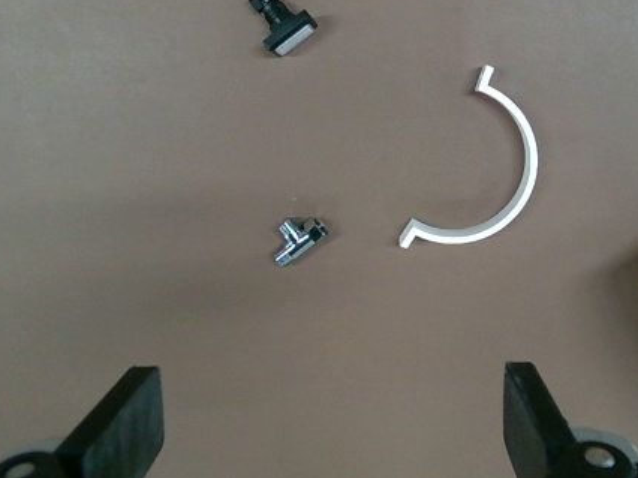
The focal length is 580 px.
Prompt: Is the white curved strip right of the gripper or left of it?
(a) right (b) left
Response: (a) right

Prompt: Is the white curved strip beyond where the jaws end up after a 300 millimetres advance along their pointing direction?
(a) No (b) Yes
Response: (b) Yes

